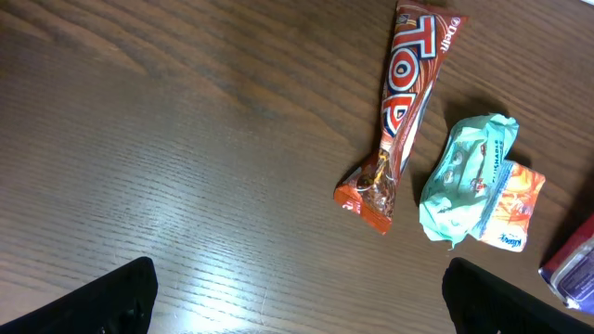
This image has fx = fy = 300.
Q: Is the teal packet at (x=458, y=188) sitting left or right of the fingertips?
A. right B. left
A: A
Q: wrist view, how much up or down to line the jaws with the orange packet at (x=428, y=26)?
A. up 69mm B. down 69mm
A: A
Q: what's the forward distance to the teal packet at (x=458, y=188) from the fingertips along the tool axis
A. 290mm B. 142mm C. 70mm
A: B
Q: What is the distance that the fingertips are from the purple package at (x=566, y=273)?
A. 323mm B. 590mm C. 1077mm
A: A
